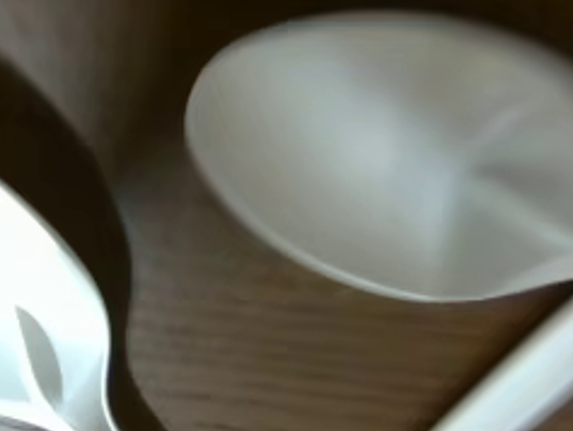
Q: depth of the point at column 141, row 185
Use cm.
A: Roughly 12.1 centimeters.
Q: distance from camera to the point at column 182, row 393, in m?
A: The point at column 182, row 393 sits about 0.137 meters away.
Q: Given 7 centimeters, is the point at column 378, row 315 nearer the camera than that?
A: No
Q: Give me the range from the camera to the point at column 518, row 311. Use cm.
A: It's 13.7 centimeters away.
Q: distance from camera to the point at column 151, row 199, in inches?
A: I'd say 4.8 inches.
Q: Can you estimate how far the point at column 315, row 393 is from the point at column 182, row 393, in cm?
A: About 2.3 centimeters apart.
